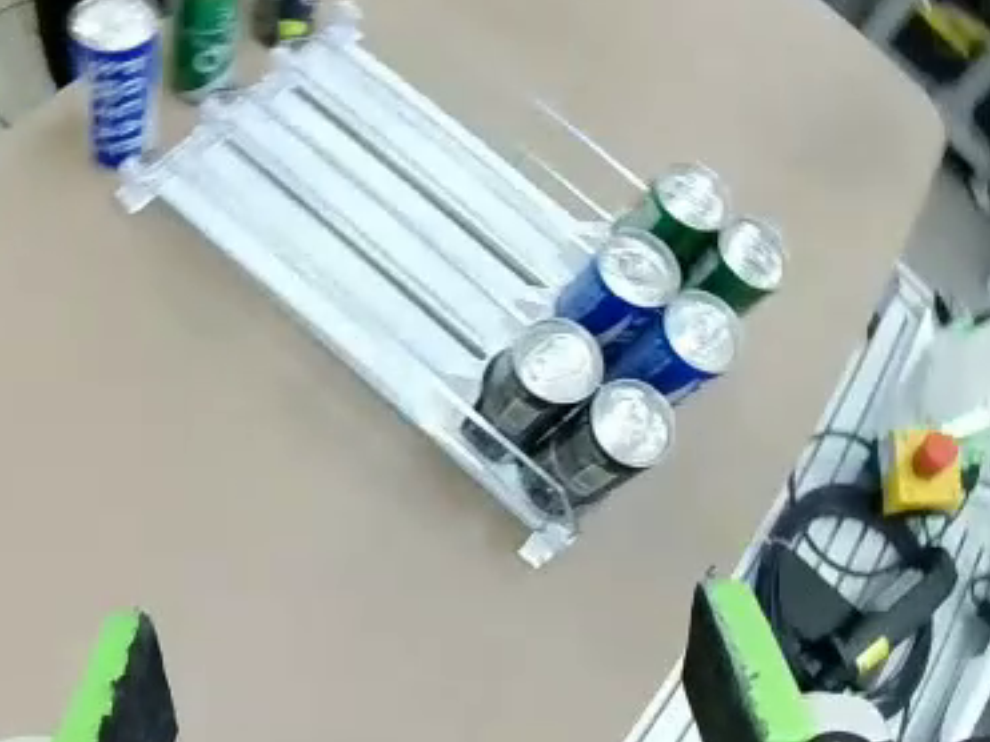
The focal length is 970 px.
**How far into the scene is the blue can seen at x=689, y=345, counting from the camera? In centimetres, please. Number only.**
53.1

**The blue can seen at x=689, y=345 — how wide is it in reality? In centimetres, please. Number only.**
4.5

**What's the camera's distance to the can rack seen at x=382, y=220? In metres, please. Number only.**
0.683

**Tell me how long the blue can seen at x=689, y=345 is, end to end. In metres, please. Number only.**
0.065

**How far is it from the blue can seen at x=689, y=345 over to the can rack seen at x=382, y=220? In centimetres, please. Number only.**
24.6

